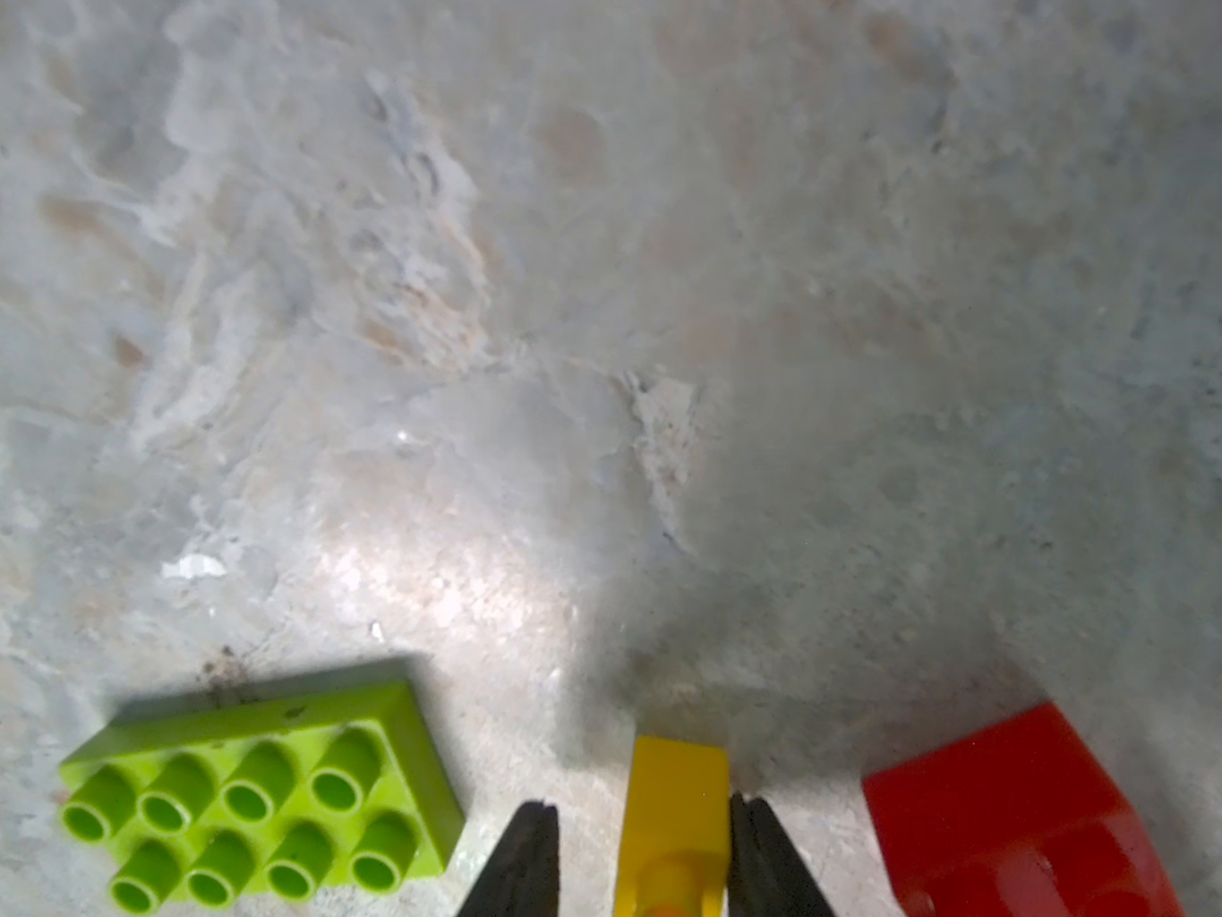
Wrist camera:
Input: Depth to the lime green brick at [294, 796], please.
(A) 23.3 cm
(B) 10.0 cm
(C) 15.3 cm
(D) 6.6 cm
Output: (B) 10.0 cm
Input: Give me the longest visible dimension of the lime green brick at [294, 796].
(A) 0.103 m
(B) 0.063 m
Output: (B) 0.063 m
